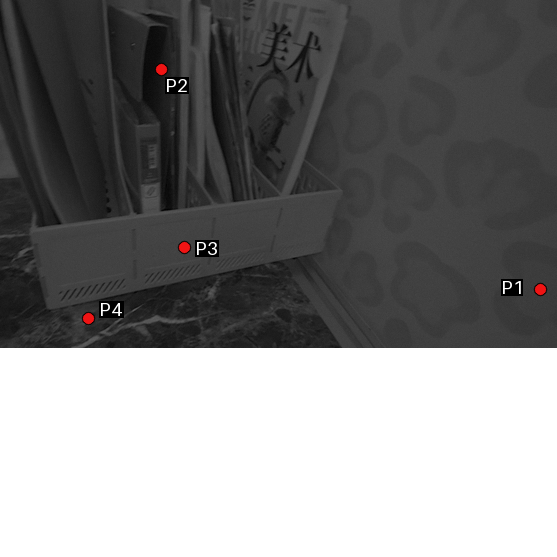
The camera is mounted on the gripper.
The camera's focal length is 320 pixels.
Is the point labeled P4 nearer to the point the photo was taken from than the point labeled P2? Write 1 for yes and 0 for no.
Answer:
1
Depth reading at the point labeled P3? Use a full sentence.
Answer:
The distance from the camera to the point labeled P3 is 30.7 centimeters.
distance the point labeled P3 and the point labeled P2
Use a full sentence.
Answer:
The segment joining the point labeled P3 and the point labeled P2 has a length of 17.0 centimeters.
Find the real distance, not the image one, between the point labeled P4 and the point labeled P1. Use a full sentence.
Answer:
The point labeled P4 and the point labeled P1 sit about 37.7 centimeters from each other.
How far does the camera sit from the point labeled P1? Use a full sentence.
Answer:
By my estimate, the point labeled P1 is 28.7 centimeters from the camera.
